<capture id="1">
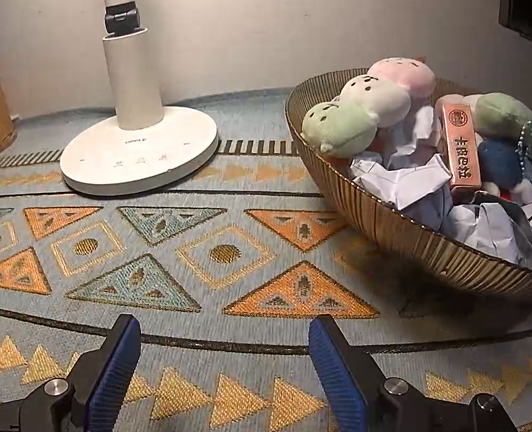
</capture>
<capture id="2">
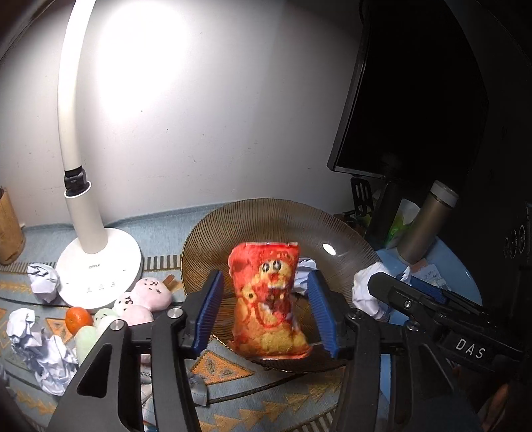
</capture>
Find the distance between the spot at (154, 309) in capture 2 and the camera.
19.7cm
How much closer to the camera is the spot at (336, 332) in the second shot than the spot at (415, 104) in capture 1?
13.8cm
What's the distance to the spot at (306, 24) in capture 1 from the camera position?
32.0cm
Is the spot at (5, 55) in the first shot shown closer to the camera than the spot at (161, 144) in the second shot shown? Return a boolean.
false
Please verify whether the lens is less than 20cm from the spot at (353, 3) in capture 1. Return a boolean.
false
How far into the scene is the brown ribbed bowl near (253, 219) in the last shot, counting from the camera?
33.1cm
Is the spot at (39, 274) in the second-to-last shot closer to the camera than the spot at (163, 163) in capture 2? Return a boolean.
true
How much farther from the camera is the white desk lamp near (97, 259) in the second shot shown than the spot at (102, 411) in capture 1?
15.7cm
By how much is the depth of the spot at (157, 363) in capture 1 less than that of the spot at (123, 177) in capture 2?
11.9cm
